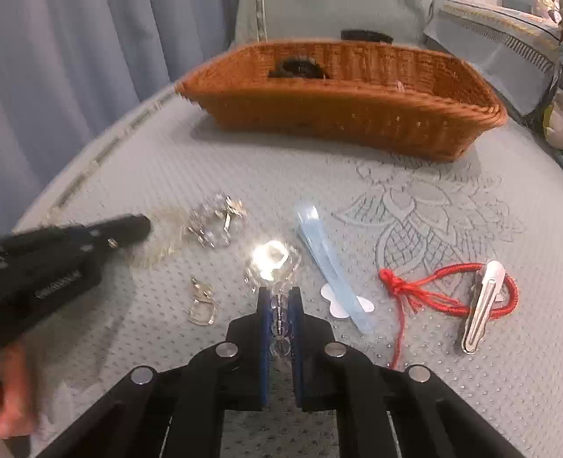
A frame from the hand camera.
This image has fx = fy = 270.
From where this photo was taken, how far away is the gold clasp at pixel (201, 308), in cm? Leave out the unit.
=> 13.5
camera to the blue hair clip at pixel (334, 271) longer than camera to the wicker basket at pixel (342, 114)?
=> no
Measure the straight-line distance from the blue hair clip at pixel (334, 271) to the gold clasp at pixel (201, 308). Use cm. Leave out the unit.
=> 7.2
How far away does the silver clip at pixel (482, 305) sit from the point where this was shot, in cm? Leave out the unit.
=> 10.3
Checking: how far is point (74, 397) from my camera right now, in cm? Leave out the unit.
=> 9.9
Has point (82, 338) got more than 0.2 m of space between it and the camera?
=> no
